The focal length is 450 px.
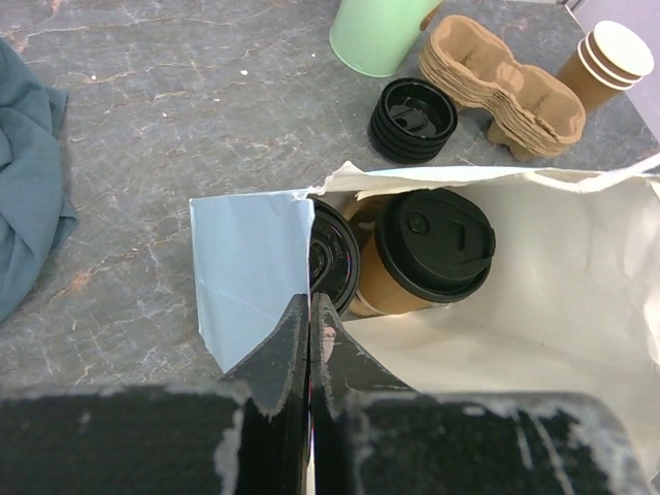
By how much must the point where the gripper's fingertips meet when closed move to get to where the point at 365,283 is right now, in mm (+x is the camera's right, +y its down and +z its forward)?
(33, 8, 191)

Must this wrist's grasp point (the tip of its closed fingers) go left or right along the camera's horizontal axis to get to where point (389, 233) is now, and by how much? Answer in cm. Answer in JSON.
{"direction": "right", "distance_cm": 4.7}

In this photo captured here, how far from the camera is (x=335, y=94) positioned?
53.7 centimetres

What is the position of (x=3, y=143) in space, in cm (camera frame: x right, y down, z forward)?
(-25.2, -8.0, 33.3)

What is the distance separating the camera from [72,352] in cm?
33.6

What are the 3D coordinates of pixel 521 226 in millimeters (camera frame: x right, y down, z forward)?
(131, -15, 310)

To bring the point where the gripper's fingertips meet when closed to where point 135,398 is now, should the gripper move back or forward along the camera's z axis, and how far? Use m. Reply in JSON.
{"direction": "back", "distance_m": 0.116}

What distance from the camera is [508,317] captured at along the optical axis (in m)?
0.32

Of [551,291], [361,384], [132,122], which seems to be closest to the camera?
[361,384]

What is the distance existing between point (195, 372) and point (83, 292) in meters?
0.11

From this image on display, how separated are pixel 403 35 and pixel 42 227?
426 millimetres

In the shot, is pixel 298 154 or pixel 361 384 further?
pixel 298 154

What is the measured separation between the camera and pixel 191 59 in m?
0.49

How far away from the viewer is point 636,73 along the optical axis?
552mm

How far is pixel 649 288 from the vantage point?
0.24 m

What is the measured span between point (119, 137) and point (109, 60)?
9.9 cm

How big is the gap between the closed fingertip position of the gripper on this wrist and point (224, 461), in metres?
0.12

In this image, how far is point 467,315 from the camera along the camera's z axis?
13.60 inches

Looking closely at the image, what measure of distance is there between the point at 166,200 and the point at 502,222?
0.29 m

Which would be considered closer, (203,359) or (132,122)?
(203,359)

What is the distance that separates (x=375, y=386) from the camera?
0.08 m

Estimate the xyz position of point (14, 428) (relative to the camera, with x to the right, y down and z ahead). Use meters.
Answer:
(-0.023, 0.013, 0.031)

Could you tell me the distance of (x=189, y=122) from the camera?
45.6cm

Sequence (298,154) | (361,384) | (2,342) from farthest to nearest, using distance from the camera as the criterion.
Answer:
(298,154) → (2,342) → (361,384)

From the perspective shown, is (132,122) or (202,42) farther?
(202,42)

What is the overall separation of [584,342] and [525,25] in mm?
654

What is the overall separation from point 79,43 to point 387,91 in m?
0.33
